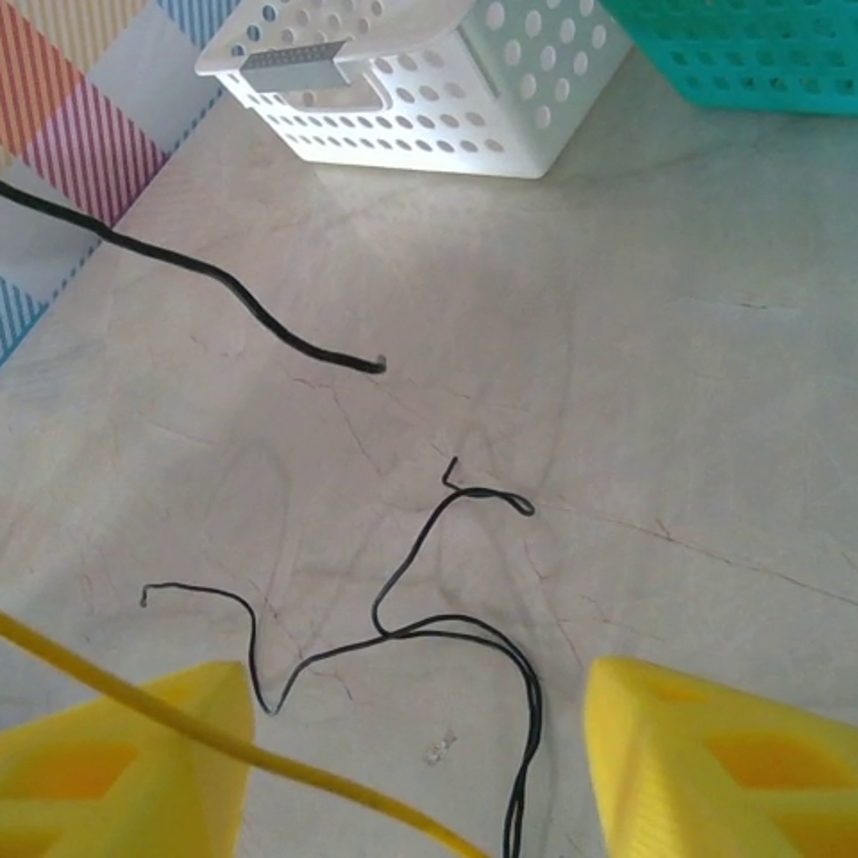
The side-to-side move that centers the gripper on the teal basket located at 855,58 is 12.6 cm to the right.
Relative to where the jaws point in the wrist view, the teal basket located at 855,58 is 8.0 cm up.
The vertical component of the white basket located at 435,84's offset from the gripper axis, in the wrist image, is 7.3 cm up.
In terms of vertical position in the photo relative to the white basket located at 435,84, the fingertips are further down.
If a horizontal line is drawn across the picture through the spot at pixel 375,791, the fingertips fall above it.
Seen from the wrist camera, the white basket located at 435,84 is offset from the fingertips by 0.9 cm to the right.
